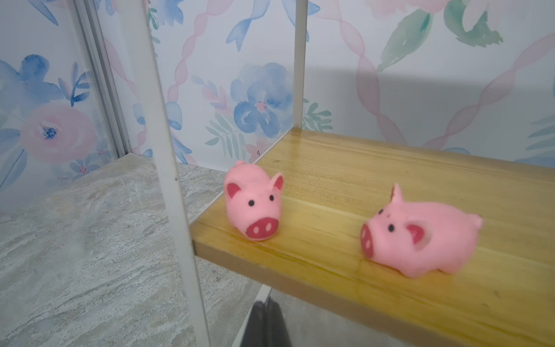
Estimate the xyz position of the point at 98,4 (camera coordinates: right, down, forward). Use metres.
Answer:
(-0.379, -0.337, 0.500)

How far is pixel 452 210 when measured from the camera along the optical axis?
4.50 inches

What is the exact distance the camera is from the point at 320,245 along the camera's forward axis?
0.129m

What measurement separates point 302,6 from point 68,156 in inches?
22.98

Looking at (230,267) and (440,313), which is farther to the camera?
(230,267)

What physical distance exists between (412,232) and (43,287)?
1.296 feet

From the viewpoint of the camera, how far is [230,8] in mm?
438

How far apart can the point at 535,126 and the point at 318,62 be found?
338 mm

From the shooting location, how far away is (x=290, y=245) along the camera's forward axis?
0.417ft

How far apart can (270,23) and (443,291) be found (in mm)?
444

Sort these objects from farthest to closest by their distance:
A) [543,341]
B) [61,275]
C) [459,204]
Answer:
[61,275] → [459,204] → [543,341]

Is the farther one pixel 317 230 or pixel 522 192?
pixel 522 192

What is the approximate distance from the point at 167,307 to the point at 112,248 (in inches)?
5.54

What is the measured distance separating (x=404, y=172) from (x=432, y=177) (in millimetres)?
20

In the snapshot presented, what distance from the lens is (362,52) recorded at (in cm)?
40.7

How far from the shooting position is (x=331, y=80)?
17.21 inches

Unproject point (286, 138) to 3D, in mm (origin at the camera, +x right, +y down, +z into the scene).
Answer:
(8, -35, 261)

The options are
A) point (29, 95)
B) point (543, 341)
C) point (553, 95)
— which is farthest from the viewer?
point (29, 95)

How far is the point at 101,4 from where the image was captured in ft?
1.630

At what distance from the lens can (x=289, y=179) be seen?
186 millimetres

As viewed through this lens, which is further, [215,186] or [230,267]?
[215,186]

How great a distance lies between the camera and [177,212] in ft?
0.384

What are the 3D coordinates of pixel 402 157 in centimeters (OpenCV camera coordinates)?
(11.5, -1.3, 22.9)
